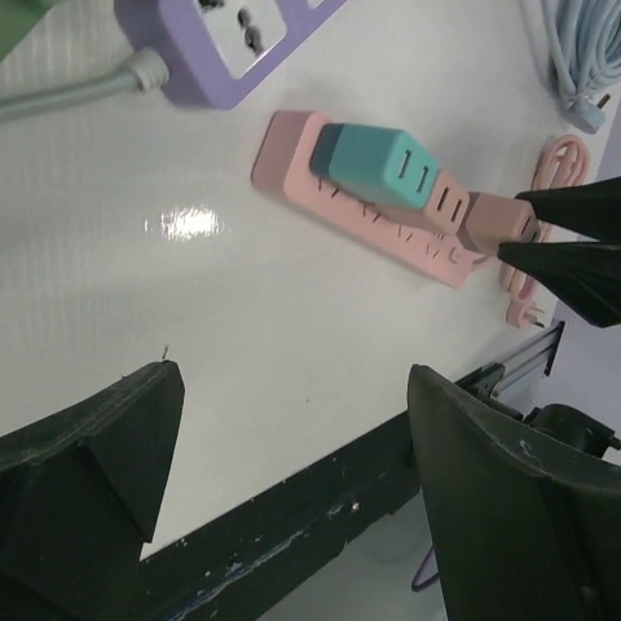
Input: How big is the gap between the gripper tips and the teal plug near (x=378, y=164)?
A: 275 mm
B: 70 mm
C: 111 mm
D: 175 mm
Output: C
